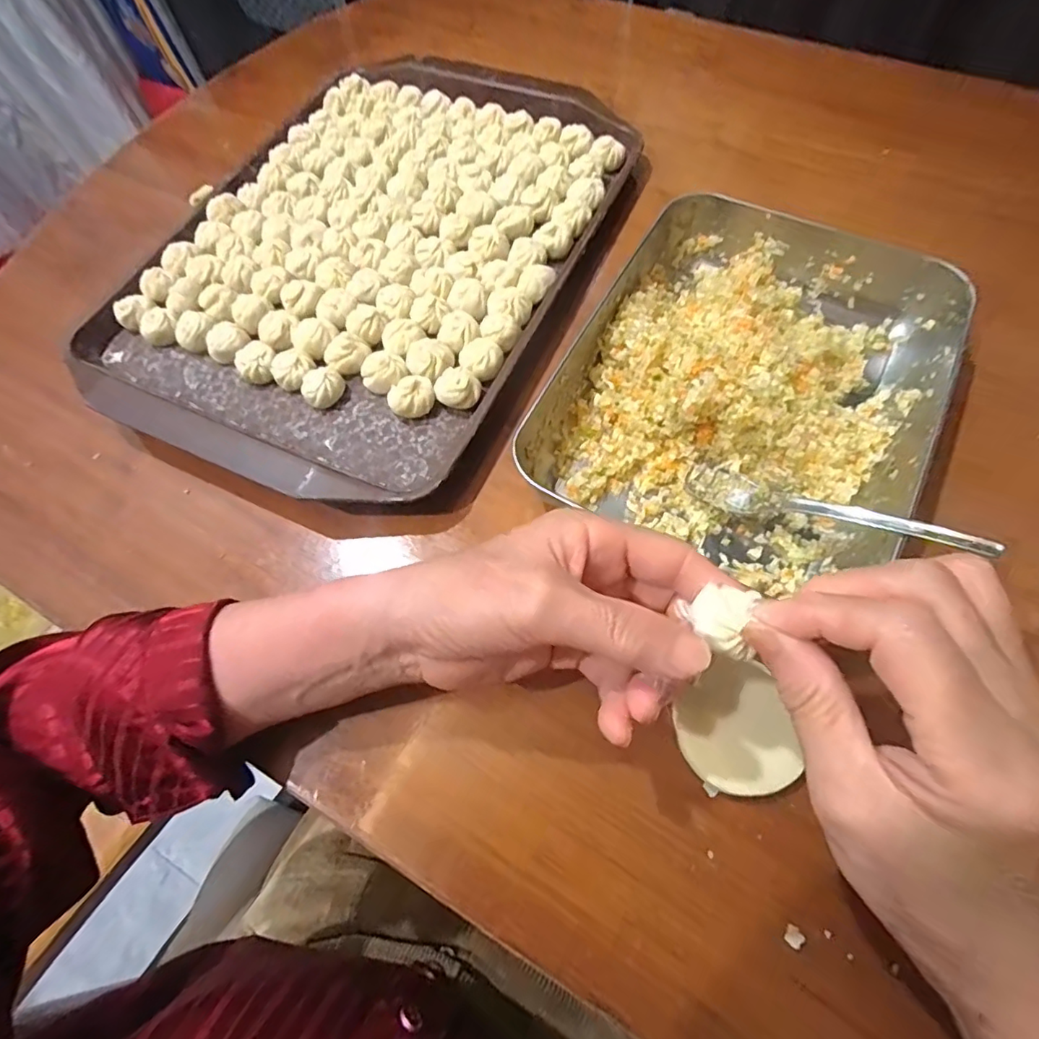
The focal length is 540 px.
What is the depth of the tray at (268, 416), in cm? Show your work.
Edges: (479, 65), (231, 472)
Real span ≈ 35.8 cm
Span in the image = √((479 − 231)² + (472 − 65)²) = 477 px
Depth = focal length × real span ÷ span in the image = 540 × 35.8 ÷ 477 = 40.5 cm
